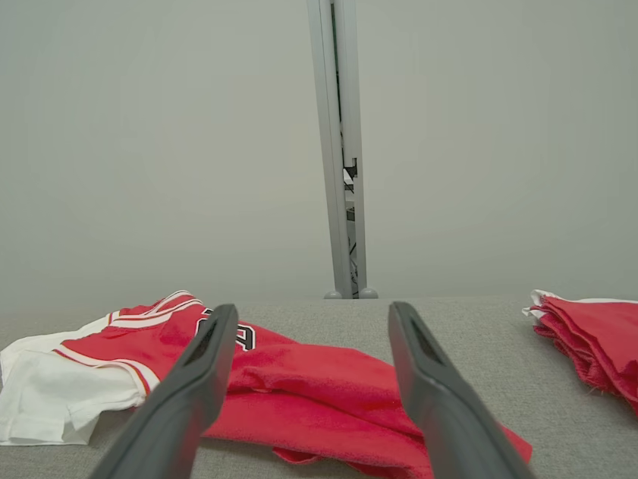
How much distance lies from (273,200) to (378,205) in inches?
7.89

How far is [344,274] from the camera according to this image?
774mm

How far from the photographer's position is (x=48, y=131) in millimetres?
743

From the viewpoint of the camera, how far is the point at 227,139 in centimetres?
70.8

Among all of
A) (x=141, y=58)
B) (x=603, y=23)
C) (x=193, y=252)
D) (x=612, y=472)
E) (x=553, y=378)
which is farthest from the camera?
(x=193, y=252)

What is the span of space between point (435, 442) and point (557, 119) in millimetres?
712

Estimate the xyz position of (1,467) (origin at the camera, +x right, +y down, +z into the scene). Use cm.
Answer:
(-23.0, 16.4, 24.0)

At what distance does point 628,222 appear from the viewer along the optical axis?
66.6 cm

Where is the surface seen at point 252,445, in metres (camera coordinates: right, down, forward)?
(-0.046, 0.142, 0.242)

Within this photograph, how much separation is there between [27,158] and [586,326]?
0.97m

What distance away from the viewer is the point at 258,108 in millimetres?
686

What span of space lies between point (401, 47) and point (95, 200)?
65.7cm

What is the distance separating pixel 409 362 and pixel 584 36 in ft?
2.37

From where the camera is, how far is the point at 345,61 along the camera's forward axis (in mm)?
654

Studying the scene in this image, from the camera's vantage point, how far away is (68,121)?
733mm

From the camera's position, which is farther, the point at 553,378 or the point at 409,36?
the point at 409,36

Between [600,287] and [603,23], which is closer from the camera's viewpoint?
[603,23]

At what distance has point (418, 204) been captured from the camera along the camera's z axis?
2.331 feet

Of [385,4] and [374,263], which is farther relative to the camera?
[374,263]

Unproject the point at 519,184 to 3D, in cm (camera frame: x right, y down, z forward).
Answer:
(35.0, -9.4, 67.4)

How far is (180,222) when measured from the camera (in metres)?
0.77

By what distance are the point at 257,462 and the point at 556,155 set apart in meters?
0.67

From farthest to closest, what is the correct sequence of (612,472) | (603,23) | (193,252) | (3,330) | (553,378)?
(193,252) → (603,23) → (3,330) → (553,378) → (612,472)
